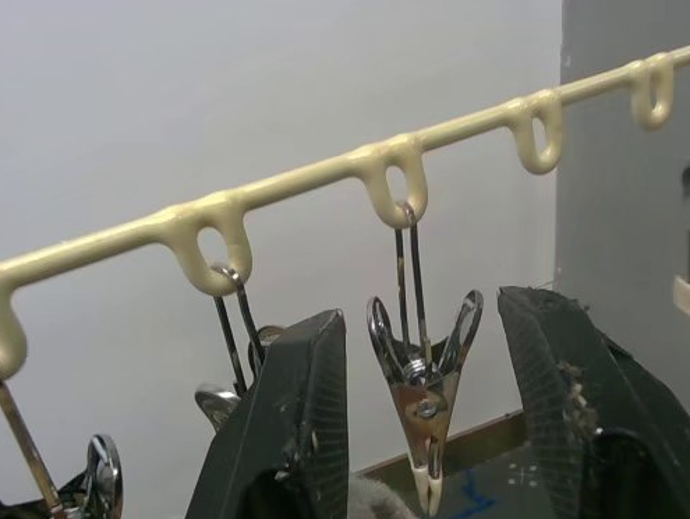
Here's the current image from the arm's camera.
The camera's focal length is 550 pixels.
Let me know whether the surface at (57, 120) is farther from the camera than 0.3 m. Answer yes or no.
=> yes
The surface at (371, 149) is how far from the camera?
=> 10.3 cm
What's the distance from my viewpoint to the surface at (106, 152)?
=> 57.0 cm
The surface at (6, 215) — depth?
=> 56.2 cm
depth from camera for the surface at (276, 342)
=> 9.0 cm
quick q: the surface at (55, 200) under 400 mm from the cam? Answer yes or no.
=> no
